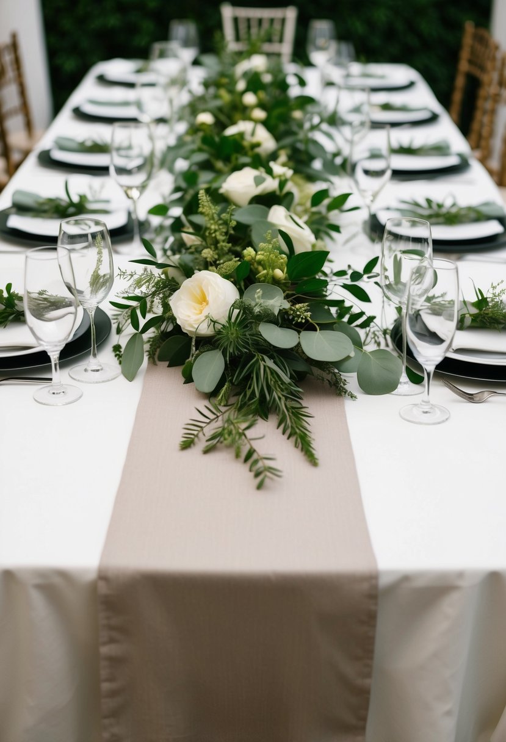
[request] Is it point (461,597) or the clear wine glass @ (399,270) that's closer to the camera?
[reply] point (461,597)
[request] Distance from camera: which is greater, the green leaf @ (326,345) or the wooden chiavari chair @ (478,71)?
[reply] wooden chiavari chair
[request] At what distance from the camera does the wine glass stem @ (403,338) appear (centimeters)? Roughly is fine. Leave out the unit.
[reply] 167
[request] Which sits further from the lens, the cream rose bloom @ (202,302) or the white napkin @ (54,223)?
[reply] white napkin
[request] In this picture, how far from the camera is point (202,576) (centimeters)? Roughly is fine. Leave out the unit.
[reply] 134
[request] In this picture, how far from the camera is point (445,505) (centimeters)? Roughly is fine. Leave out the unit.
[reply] 145
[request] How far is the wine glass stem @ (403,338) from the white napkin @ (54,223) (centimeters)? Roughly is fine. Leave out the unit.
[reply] 77
